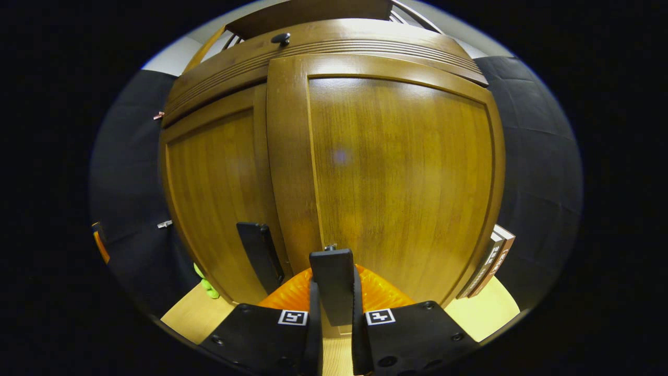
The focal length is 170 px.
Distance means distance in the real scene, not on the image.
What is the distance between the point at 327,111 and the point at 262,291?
0.344 meters

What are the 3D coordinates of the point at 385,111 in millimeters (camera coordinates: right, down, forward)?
(45, -81, 127)

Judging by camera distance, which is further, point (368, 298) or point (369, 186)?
point (369, 186)

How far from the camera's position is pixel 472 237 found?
176 millimetres

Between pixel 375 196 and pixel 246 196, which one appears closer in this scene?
pixel 375 196

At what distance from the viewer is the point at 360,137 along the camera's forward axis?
0.438ft

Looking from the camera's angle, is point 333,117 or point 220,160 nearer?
point 333,117

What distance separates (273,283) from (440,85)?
13.30 inches

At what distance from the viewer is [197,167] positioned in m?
0.179

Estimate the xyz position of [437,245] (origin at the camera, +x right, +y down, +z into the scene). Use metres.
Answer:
(0.130, 0.077, 0.173)

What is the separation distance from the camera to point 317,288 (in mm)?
96

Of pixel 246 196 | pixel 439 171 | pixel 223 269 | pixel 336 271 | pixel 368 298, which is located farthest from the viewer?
pixel 223 269

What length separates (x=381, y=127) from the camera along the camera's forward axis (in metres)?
0.131

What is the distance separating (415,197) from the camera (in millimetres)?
152

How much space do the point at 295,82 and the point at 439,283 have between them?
0.363 metres

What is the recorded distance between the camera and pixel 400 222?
0.160 metres

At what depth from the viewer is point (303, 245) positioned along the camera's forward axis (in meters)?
0.146

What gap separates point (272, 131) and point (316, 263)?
11.8 centimetres

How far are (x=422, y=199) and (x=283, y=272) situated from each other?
20.8cm

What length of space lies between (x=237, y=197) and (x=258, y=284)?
0.191 m

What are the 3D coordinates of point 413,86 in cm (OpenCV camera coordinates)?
(7.5, -11.4, 11.6)

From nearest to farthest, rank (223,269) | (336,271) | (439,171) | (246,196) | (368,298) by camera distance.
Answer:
(368,298) → (336,271) → (439,171) → (246,196) → (223,269)

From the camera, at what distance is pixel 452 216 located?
6.36 inches
